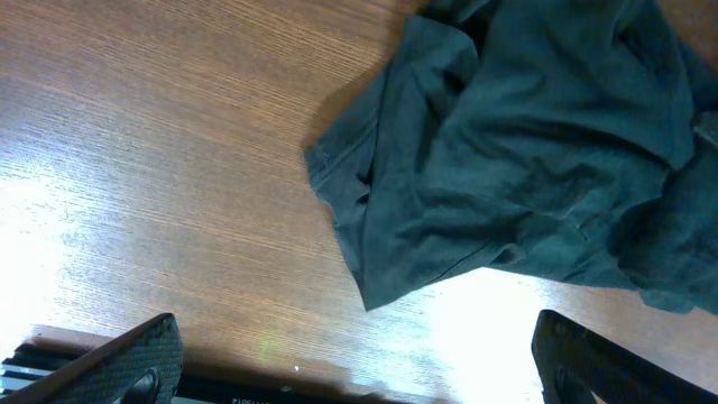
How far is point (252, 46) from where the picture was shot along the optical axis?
0.794ft

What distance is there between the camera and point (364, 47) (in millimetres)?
250

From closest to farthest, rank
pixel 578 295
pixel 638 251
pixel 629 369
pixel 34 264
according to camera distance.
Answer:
pixel 629 369
pixel 34 264
pixel 638 251
pixel 578 295

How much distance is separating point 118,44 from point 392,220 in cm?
22.0

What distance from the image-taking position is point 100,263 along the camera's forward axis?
0.934 feet

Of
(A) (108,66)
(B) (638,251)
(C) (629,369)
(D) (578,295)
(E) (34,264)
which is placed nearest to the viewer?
(C) (629,369)

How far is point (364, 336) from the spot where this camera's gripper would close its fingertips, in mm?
261

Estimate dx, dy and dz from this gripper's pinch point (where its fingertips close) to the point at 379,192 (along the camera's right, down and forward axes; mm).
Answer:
(15, -42, 174)

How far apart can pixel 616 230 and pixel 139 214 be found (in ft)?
1.283

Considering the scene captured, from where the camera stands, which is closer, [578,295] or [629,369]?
[629,369]

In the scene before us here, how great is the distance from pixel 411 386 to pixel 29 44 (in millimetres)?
413

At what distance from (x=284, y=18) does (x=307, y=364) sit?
29.4 centimetres

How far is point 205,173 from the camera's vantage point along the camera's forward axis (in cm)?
26.9

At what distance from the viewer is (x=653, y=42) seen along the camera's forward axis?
249 millimetres

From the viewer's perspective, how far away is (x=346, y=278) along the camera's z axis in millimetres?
315

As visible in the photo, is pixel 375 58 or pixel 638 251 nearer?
pixel 375 58

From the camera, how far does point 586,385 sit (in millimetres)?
76

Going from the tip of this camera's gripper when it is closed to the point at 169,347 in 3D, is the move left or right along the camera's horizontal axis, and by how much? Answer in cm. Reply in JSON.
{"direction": "left", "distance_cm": 4.7}

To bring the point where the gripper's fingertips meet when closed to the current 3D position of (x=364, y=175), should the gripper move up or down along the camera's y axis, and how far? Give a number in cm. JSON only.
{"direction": "up", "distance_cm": 5.4}

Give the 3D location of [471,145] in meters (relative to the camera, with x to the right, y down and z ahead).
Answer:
(0.081, -0.042, 0.265)

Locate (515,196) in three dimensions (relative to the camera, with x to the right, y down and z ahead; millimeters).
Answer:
(122, -5, 287)

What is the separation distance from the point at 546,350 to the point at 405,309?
0.825 ft

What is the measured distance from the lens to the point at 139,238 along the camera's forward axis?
0.281 meters

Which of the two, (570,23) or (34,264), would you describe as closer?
(570,23)

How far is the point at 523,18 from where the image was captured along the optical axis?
0.779 feet

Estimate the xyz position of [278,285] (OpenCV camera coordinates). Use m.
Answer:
(-0.070, 0.070, 0.310)

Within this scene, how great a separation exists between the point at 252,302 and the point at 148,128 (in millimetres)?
160
